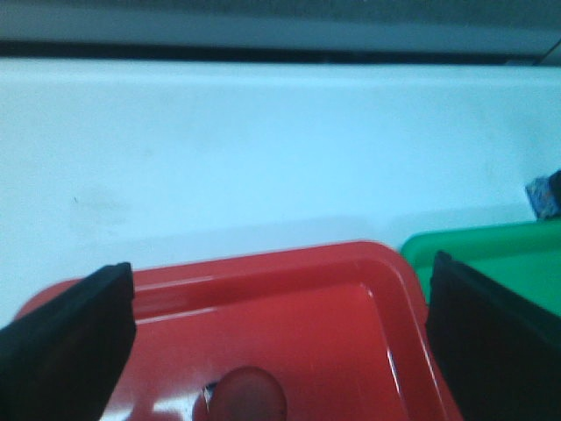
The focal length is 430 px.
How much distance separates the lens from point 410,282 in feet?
1.017

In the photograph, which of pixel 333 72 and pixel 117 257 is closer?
pixel 117 257

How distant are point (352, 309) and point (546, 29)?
340mm

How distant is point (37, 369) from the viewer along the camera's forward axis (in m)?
0.063

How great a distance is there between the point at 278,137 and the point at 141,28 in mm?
141

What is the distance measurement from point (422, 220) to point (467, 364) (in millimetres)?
296

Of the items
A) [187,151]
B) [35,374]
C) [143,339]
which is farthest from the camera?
[187,151]

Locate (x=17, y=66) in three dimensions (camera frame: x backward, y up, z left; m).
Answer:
(-0.345, 0.099, 0.211)

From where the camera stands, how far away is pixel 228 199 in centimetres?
33.9

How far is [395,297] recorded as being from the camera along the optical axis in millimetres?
313

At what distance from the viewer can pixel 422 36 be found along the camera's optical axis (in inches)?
16.20

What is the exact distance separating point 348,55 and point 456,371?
0.382 meters

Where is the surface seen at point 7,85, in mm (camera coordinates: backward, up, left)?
(-337, 82, 213)

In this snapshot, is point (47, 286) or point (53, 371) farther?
point (47, 286)

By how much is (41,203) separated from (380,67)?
328 mm

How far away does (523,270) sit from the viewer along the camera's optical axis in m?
0.367

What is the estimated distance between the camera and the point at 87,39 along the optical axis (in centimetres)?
35.7

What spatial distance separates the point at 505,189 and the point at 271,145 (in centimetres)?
22.3

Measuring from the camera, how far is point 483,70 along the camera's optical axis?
1.538ft

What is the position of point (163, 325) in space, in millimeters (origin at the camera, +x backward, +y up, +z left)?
(-285, -89, 78)

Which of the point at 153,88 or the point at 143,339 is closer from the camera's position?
the point at 143,339

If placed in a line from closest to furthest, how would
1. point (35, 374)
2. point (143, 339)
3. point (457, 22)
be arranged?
point (35, 374)
point (143, 339)
point (457, 22)

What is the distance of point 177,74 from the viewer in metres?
0.378
